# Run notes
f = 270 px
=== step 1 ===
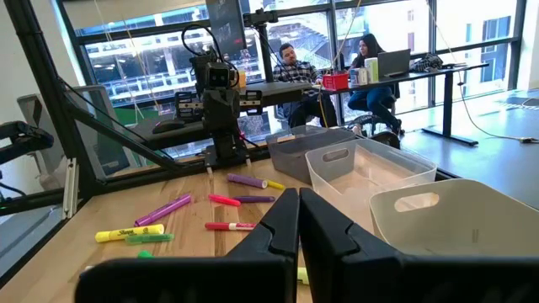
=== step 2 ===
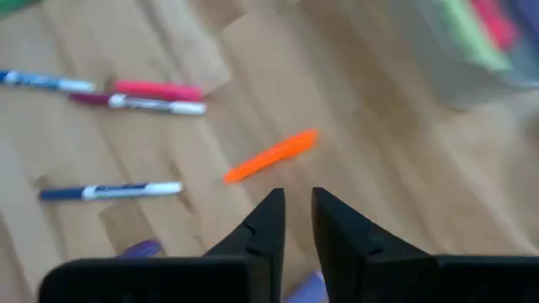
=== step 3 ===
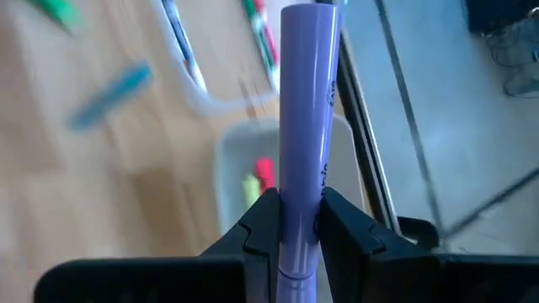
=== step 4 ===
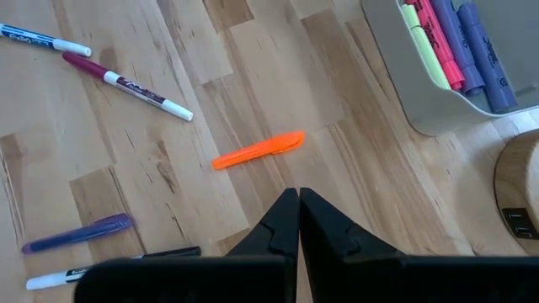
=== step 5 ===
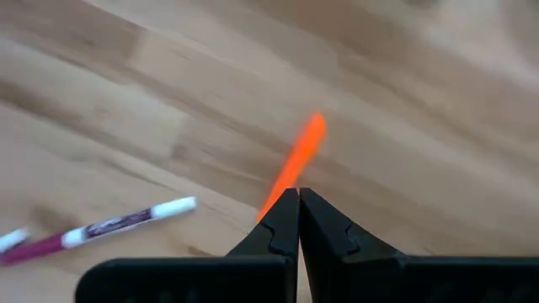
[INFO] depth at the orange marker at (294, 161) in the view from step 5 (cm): 19
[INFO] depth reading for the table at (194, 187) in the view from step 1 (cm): 66
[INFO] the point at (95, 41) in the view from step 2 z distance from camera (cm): 28
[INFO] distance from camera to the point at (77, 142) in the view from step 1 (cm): 65
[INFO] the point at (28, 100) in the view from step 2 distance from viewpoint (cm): 28
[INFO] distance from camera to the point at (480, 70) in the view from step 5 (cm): 20
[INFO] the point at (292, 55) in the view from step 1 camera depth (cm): 294
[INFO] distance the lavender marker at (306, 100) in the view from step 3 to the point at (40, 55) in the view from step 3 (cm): 26
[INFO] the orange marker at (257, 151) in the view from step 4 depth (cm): 25
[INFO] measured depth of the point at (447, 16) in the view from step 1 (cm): 352
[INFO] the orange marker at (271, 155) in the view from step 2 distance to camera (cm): 24
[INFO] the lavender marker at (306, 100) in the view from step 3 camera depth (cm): 8
